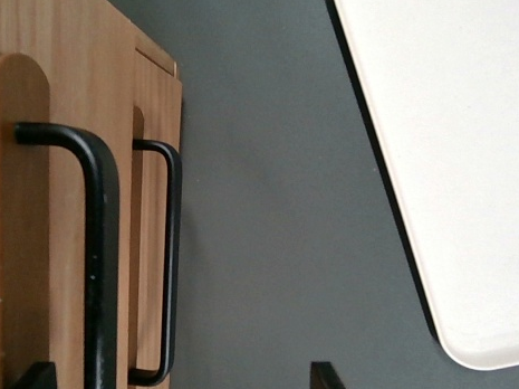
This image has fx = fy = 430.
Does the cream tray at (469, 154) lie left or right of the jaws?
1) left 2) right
2)
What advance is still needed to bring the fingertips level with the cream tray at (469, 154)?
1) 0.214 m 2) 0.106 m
1)
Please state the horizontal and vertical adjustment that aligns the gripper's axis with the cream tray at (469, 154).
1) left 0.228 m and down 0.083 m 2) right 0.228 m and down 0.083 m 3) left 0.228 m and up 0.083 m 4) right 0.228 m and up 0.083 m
4)
